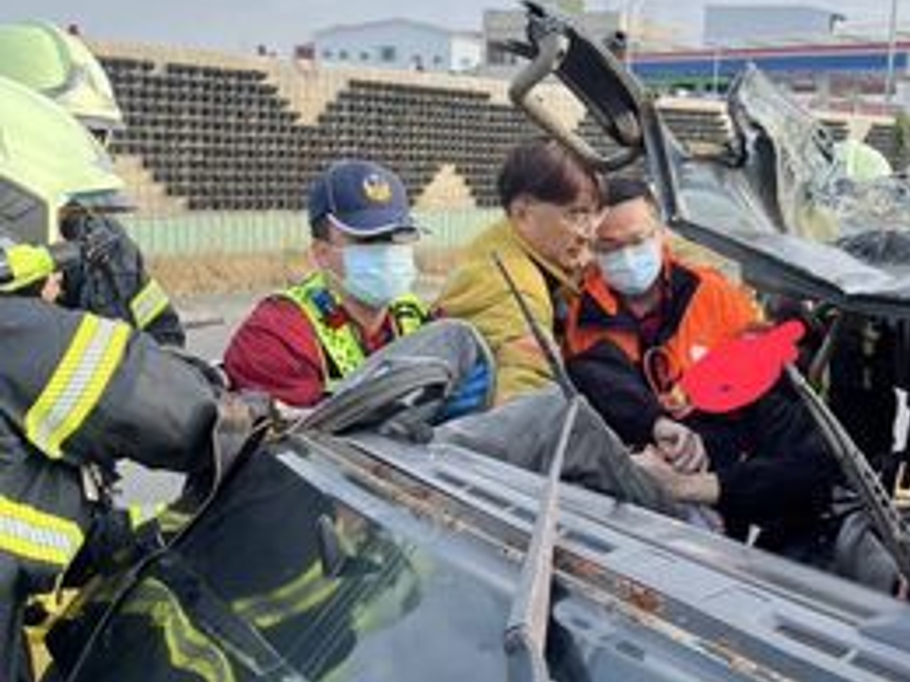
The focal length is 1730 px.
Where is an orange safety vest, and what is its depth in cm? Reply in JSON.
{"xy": [680, 320], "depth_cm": 361.8}
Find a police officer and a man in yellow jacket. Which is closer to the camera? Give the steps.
Police officer: pixel (334, 292), depth ≈ 409.9 cm
Man in yellow jacket: pixel (530, 260), depth ≈ 367.3 cm
Compare the depths: 367.3 < 409.9
Answer: man in yellow jacket
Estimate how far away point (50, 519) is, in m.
2.941
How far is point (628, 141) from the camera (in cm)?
287.3
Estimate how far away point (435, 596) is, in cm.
240.9
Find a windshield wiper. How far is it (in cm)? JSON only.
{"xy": [537, 564], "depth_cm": 226.8}
